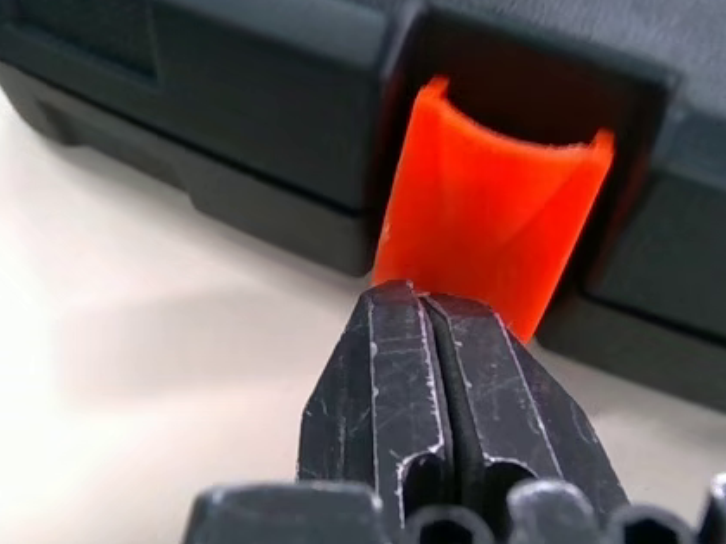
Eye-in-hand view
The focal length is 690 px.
Query: Tell me how far into the scene point (505, 242) sits, measured from the camera. A rough figure will do. Answer in a sentence.
Result: The depth is 10 cm.
Query: Say how far point (11, 52) is from point (358, 177). A rough figure will do. Tell me briefly.
Result: 7 cm or so.
Query: Work out how far the small orange latch seen at (493, 206) is from point (630, 14). A rough figure will do. Tell me briefly.
Result: Around 3 cm.
